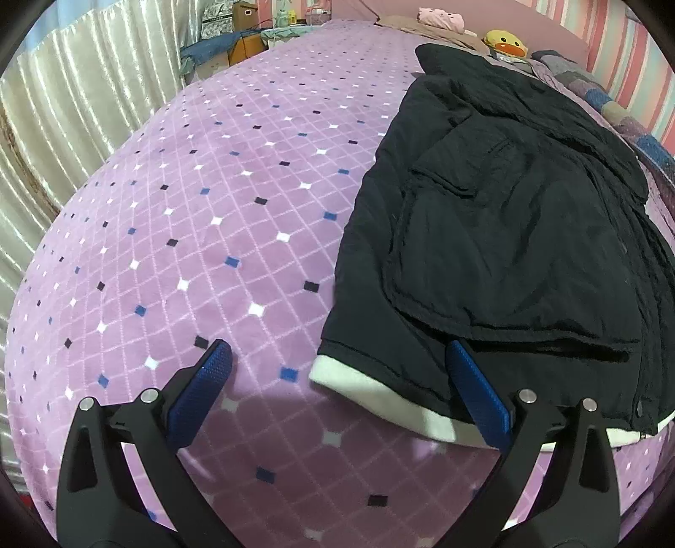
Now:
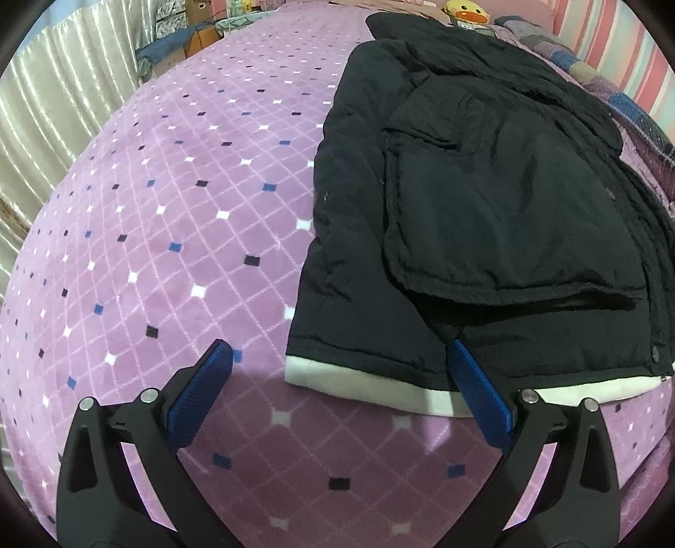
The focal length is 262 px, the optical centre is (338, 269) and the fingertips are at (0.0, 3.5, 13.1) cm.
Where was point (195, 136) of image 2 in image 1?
[250, 150]
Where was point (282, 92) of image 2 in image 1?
[337, 116]
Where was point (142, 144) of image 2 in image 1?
[194, 148]
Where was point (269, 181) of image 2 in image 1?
[329, 210]
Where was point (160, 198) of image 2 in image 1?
[216, 209]
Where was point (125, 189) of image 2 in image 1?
[175, 192]
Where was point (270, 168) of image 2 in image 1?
[330, 197]
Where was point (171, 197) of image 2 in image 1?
[229, 211]
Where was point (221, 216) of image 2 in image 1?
[281, 237]
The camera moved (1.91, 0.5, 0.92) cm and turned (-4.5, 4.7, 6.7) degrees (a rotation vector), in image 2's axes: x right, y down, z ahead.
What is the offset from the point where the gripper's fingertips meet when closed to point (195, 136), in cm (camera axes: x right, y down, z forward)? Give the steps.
Match in image 1: (250, 150)
Lens distortion: too large to triangulate
Depth: about 18.8 cm
Right of the camera: about -12.9 cm
Down from the camera: about -12.0 cm
From the fingertips = (right, down, depth) - fingertips = (-12.9, -12.0, 18.8) - (0.0, 3.5, 13.1) = (-12.9, -15.5, 5.7) cm
Between the fingers? no
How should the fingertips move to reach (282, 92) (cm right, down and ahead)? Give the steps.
Match in image 1: (337, 116)
Lens distortion: too large to triangulate
Depth: about 23.7 cm
Right of the camera: about -6.2 cm
Down from the camera: about -19.7 cm
From the fingertips = (right, down, depth) - fingertips = (-6.2, -19.7, 23.7) - (0.0, 3.5, 13.1) = (-6.2, -23.2, 10.6) cm
Between the fingers? no
